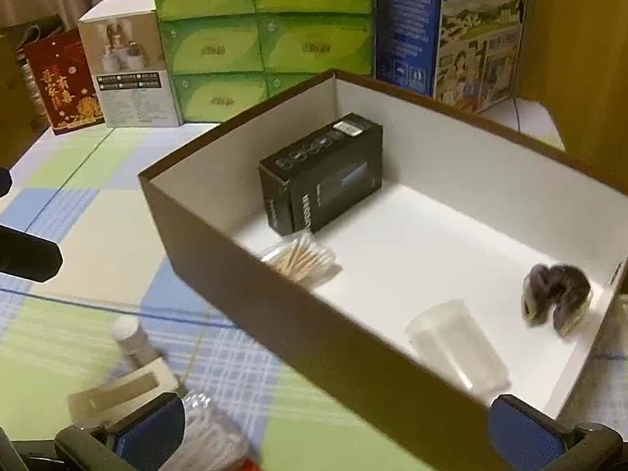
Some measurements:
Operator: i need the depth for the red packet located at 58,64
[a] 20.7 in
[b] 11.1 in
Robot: [a]
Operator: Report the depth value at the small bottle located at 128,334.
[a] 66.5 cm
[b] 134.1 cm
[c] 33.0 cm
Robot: [c]
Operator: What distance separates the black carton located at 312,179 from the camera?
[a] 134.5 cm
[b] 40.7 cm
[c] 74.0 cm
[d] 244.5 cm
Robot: [b]
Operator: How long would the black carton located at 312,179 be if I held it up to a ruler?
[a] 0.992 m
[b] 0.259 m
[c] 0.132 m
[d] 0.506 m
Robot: [c]
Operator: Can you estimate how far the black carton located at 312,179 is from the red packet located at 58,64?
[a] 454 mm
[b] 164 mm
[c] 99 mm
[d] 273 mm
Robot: [a]
